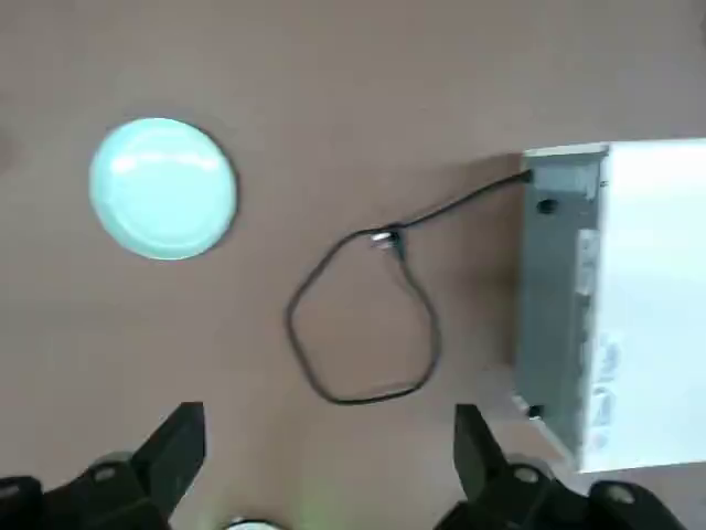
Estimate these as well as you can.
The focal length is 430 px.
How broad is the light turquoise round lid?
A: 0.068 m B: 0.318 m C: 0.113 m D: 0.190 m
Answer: D: 0.190 m
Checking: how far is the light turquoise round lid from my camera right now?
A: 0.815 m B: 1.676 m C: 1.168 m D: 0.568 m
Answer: D: 0.568 m
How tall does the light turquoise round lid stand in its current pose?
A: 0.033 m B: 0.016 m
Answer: B: 0.016 m
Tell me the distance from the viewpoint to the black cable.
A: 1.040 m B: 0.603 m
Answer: B: 0.603 m
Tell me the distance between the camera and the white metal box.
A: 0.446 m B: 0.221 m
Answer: A: 0.446 m
